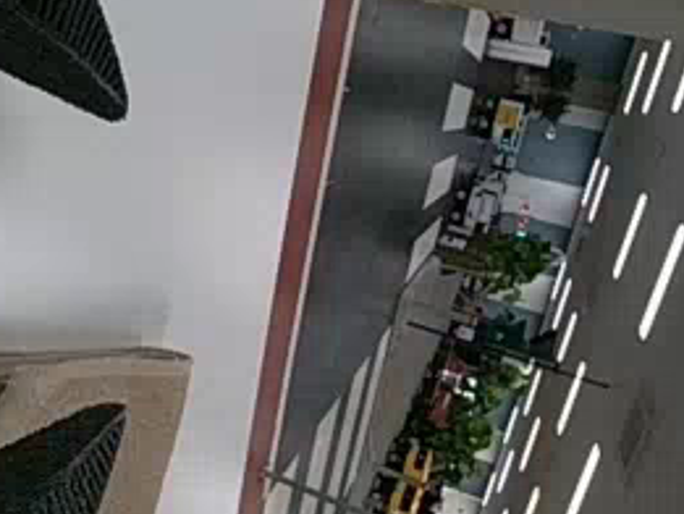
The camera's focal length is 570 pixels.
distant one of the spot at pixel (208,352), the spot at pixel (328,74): the spot at pixel (328,74)
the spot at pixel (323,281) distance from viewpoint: 12.4 ft
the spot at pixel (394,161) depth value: 15.4 ft
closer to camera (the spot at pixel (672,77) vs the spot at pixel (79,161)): the spot at pixel (79,161)
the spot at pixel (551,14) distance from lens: 7.4 ft
